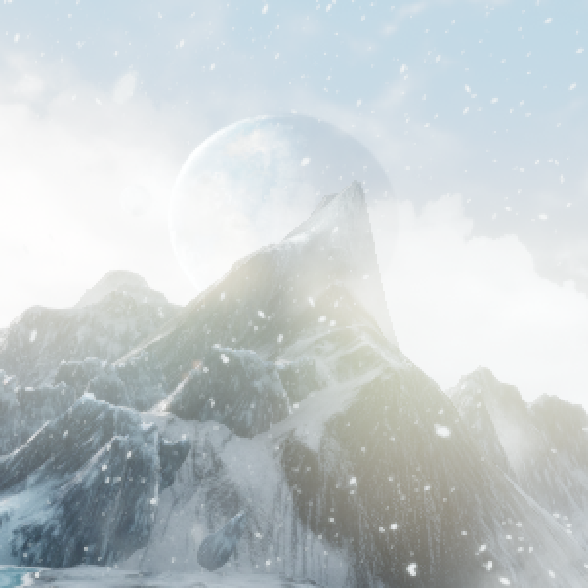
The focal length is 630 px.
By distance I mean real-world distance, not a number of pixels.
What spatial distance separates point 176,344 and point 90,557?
28.1 metres

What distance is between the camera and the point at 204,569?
873 inches

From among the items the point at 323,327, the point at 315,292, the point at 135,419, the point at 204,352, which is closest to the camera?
the point at 135,419

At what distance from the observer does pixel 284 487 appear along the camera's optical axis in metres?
26.9

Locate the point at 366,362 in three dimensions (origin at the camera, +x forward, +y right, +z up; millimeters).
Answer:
(38269, 4348, -4364)

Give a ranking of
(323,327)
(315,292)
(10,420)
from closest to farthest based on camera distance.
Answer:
1. (10,420)
2. (323,327)
3. (315,292)

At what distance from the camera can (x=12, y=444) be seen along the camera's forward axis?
3426cm

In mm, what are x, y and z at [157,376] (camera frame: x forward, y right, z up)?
(45218, -9988, -6193)

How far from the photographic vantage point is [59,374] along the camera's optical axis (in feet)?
140

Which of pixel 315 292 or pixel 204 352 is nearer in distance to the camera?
pixel 204 352

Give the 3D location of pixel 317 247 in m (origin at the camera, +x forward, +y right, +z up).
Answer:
(56.96, 2.05, 3.97)

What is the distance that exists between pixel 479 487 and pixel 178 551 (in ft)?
48.0

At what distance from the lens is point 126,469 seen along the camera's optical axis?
79.5 ft

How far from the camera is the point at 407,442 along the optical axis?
29556 millimetres

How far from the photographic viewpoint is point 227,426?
30.8 meters

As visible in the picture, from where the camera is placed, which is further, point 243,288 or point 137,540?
point 243,288

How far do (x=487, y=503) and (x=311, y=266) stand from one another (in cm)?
2902

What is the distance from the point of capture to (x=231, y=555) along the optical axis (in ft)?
75.1

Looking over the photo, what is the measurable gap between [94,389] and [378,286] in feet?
94.6

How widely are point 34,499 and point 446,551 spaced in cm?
1625

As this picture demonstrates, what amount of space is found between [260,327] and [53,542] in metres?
29.6

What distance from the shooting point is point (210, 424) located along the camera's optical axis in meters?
30.6

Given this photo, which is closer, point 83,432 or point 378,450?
point 83,432
